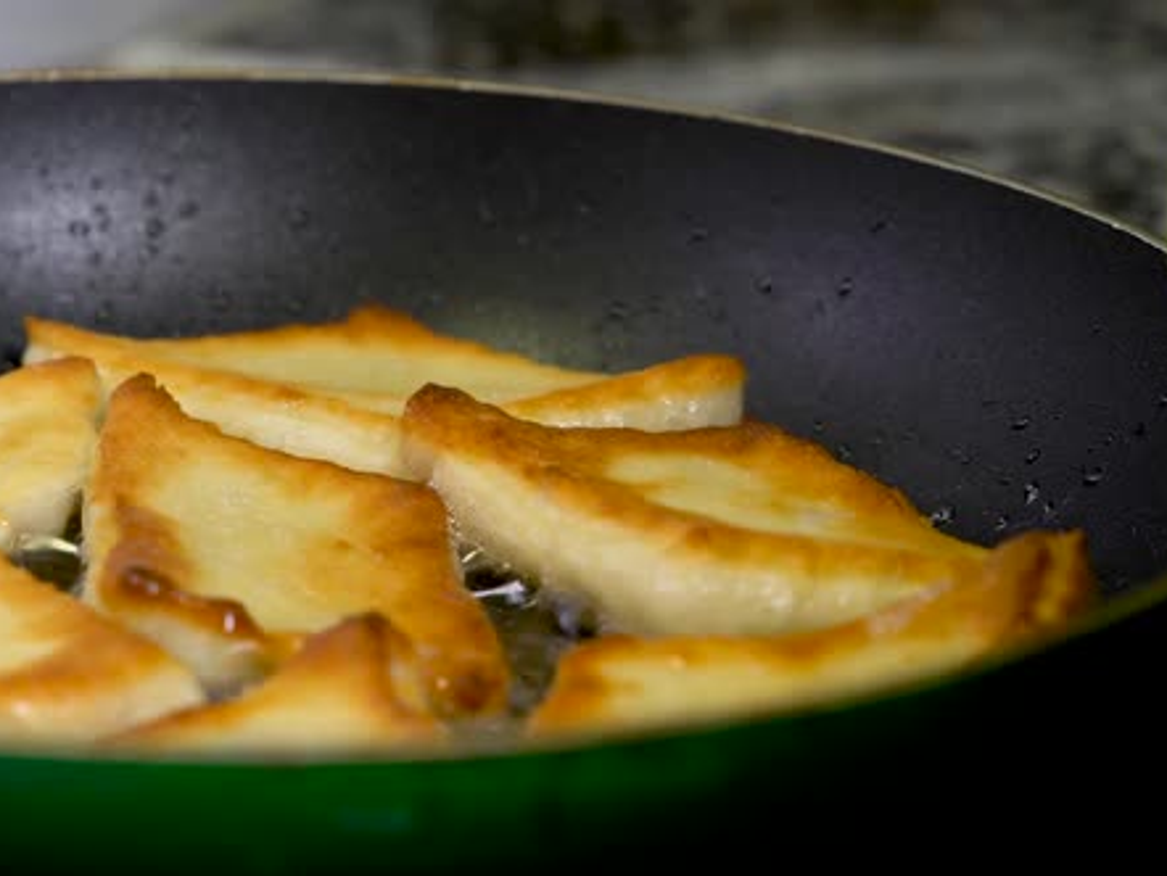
Q1. I want to know how far the frying pastry @ (381,375) is from the camera.
(A) 20.0 inches
(B) 11.3 inches
A1. (A)

Q2. Report the point-to-point distance between the spot at pixel (1110,642) and the frying pastry @ (381,375).
(A) 14.8 inches
(B) 3.5 inches
(C) 7.2 inches
(D) 30.3 inches
A2. (C)

Q3. So how far away from us is the spot at pixel (178,523) in this picture?
(A) 8.1 inches
(B) 17.4 inches
A3. (B)

Q4. What's the depth to the spot at pixel (96,302)?
(A) 21.3 inches
(B) 11.2 inches
(C) 5.9 inches
(D) 3.1 inches
A4. (A)

